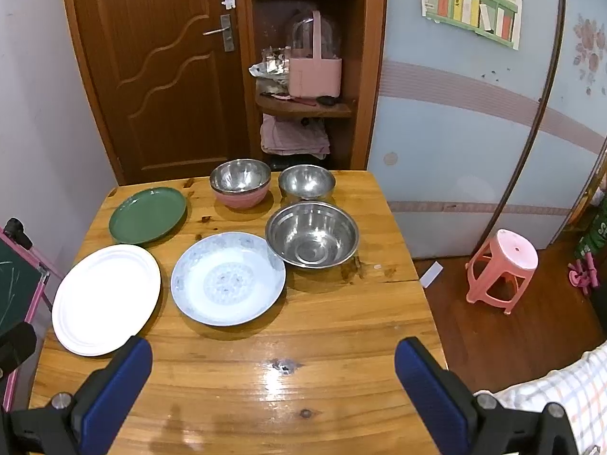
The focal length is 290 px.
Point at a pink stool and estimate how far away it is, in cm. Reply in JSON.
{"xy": [509, 255], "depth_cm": 93.3}
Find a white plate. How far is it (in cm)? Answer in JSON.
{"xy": [106, 298], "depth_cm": 45.2}
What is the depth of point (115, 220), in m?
0.566
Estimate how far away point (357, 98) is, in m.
0.742
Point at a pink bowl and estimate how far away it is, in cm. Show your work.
Position in the image: (241, 199)
Edge pixels: (219, 201), (266, 193)
Size in the image = sqrt((266 - 219)^2 + (201 - 193)^2) = 48 px
True size: about 9.1 cm
Distance = focal length * true size / size in the image = 290 * 9.1 / 48 = 55.0 cm
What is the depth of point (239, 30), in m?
1.038
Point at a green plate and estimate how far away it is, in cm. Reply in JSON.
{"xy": [151, 212], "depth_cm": 58.6}
